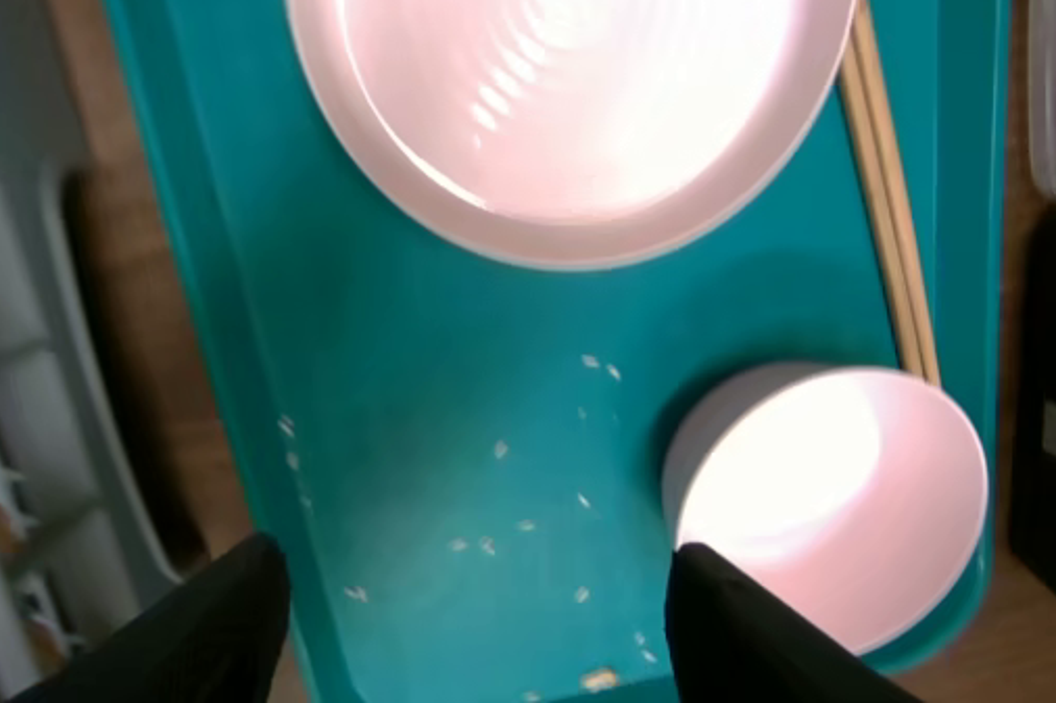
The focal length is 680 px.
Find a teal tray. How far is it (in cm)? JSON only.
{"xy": [401, 345], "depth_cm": 25.8}
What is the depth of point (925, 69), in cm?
25.2
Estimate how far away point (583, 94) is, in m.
0.240
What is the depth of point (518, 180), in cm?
24.5
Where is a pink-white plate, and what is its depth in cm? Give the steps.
Location: (572, 94)
Endpoints: (324, 110), (817, 110)
Size in the image = 817 - 324 = 493 px
Physical size: about 17.1 cm
Distance = focal length * physical size / size in the image = 680 * 17.1 / 493 = 23.6 cm
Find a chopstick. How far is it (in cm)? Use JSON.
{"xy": [860, 69], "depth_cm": 24.6}
